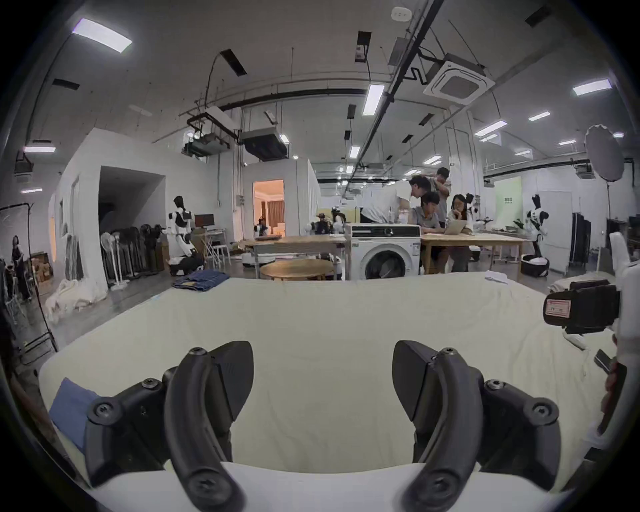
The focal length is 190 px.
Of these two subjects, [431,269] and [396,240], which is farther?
[431,269]

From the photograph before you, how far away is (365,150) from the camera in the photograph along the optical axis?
6528 millimetres

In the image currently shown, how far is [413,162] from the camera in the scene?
25.638ft

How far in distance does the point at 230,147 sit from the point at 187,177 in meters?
1.836

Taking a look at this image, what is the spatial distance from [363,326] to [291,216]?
19.746 feet

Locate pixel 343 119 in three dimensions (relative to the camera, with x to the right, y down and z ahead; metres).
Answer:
(0.973, -5.665, 6.524)

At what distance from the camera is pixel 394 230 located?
55.04 inches

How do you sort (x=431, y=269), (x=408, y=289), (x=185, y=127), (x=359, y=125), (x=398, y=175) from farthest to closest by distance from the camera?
(x=398, y=175) > (x=359, y=125) > (x=185, y=127) > (x=431, y=269) > (x=408, y=289)

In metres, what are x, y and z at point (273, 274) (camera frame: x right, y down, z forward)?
(-0.419, 0.161, 1.662)

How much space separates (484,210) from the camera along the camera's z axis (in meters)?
4.635

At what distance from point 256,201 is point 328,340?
6.920 metres

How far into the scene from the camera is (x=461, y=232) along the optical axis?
1.929 meters

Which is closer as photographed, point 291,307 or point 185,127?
point 291,307

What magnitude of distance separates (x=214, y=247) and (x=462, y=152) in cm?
807.1

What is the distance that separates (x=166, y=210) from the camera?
3557 millimetres

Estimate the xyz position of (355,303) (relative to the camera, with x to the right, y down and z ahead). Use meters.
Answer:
(0.133, 0.179, 0.702)

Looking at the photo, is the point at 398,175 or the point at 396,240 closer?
the point at 396,240

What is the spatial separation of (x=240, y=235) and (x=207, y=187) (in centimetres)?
197.1

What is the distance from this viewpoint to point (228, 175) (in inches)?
209.93

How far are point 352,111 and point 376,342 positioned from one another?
7936 mm

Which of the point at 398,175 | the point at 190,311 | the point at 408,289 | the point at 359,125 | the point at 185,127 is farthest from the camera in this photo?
the point at 398,175

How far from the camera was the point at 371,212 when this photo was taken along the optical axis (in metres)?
1.959

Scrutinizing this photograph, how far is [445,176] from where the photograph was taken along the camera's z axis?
6.988ft
